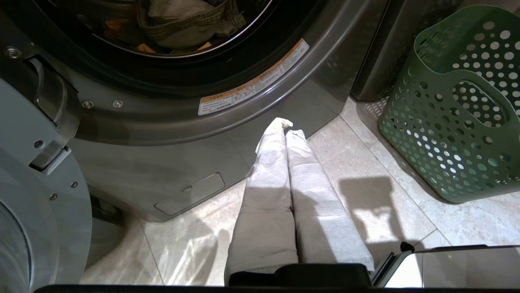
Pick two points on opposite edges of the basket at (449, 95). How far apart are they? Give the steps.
True size ≈ 43.1 cm
Endpoints: (449, 16), (449, 200)
Size in the image = 200 - 16 = 184 px
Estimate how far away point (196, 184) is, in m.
0.613
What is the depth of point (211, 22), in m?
0.530
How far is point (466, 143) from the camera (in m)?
0.523
